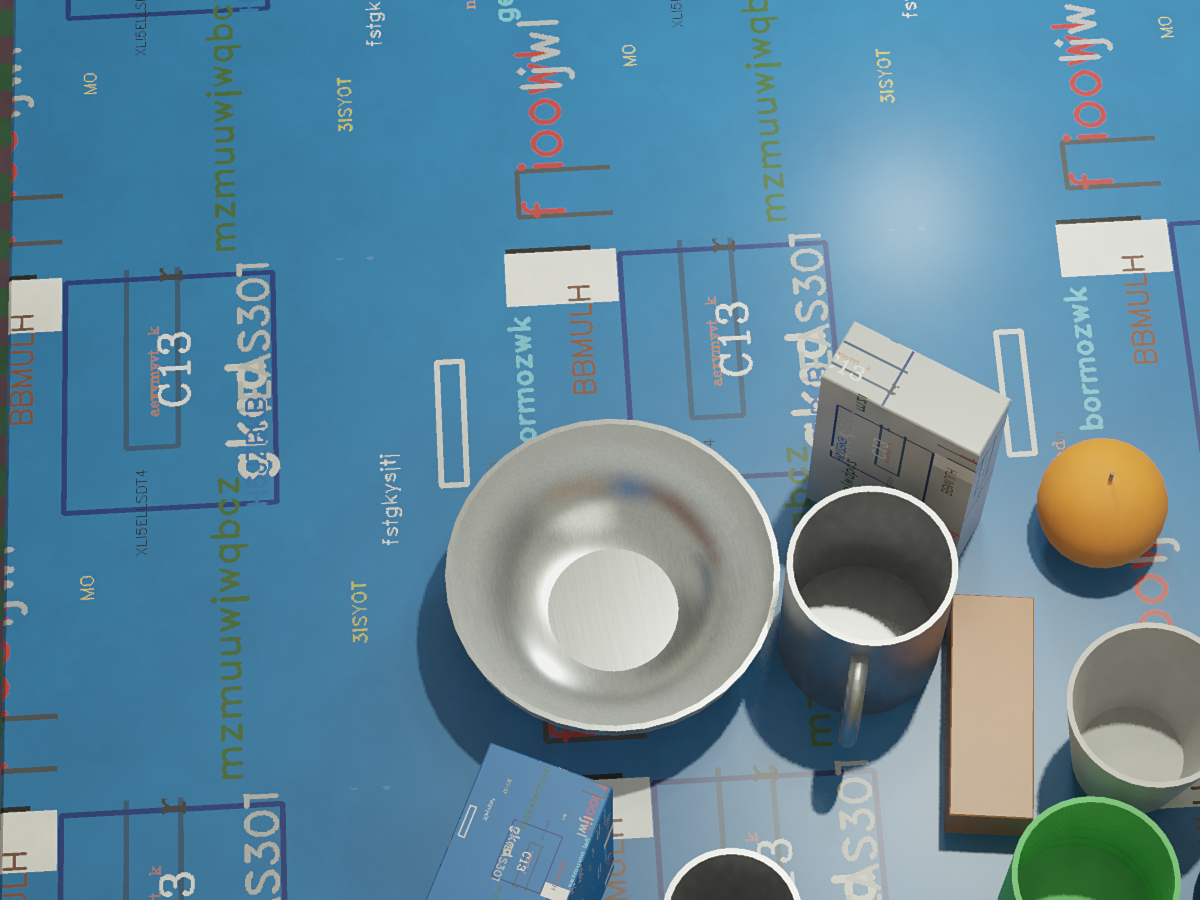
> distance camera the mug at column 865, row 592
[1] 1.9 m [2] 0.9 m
[1] 1.9 m
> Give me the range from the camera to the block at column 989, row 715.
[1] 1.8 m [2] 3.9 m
[1] 1.8 m
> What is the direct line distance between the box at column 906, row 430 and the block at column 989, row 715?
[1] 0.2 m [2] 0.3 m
[1] 0.2 m
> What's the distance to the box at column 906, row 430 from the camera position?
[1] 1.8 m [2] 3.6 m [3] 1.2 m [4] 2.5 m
[1] 1.8 m
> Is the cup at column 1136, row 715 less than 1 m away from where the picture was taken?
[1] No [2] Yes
[1] No
